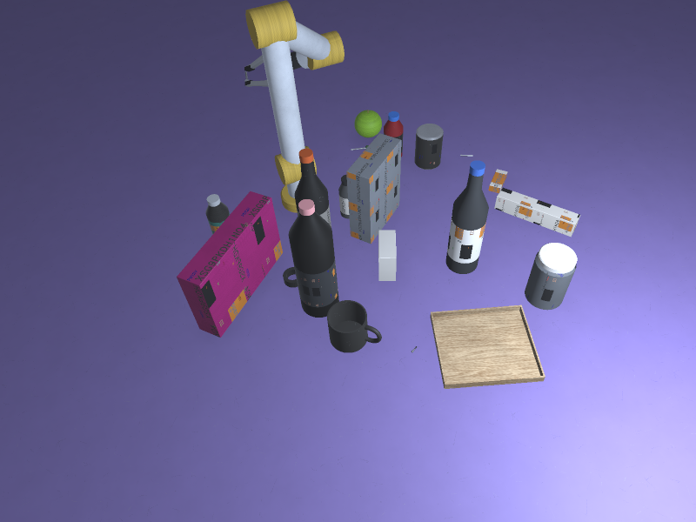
In this image, the depth of the tray at column 485, row 347 is roughly 1.18 meters.
Relative to the camera, the spot at pixel column 356, row 137 sits at a depth of 1.68 meters.
Measured from the camera, the farther of the box at column 387, row 255 and the spot at pixel column 96, row 228 is the spot at pixel column 96, row 228.
The distance from the camera to the mug at column 350, row 321 is 1.24 meters.
The can at column 428, row 146 has a depth from the camera of 1.51 meters.
The distance from the camera to the spot at pixel column 465, row 259 is 1.28 meters.
